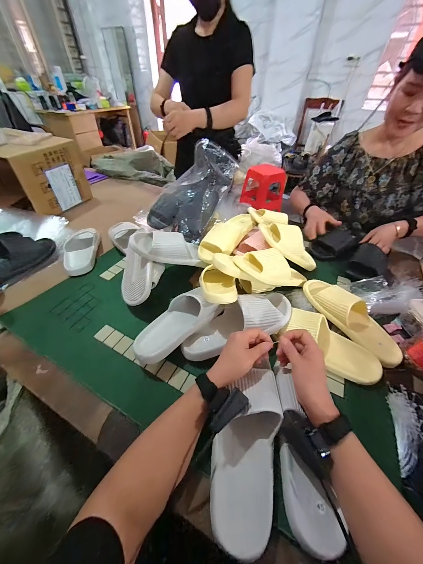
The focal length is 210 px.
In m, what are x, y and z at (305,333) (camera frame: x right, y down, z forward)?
(0.177, 0.096, 0.386)

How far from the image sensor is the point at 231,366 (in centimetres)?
36.7

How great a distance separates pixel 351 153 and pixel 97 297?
3.431ft

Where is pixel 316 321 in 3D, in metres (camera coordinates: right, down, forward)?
(0.240, 0.091, 0.470)

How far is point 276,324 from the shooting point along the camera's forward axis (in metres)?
0.477

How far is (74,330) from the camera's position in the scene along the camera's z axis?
0.495 metres

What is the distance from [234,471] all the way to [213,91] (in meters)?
1.304

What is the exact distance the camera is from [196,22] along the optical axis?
789mm

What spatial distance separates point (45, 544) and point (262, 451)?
0.440m

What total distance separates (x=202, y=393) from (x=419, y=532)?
30.3cm

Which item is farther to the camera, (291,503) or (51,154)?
(51,154)

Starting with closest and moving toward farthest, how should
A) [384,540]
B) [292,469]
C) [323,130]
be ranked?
[384,540] → [292,469] → [323,130]

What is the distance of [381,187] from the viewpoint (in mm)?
790

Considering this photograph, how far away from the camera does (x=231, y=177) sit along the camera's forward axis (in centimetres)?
74.3

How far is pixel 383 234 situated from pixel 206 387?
30.71 inches

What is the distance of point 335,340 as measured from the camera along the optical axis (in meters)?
0.487

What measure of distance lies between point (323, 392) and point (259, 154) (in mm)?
2479

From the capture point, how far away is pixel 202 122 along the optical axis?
30.35 inches

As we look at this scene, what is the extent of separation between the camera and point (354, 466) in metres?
0.291

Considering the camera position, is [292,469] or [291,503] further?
[292,469]

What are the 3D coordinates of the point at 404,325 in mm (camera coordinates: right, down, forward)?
(515, 116, 551)

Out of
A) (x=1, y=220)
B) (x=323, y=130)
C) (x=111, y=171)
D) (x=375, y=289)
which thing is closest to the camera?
(x=375, y=289)

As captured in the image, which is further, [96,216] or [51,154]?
[96,216]
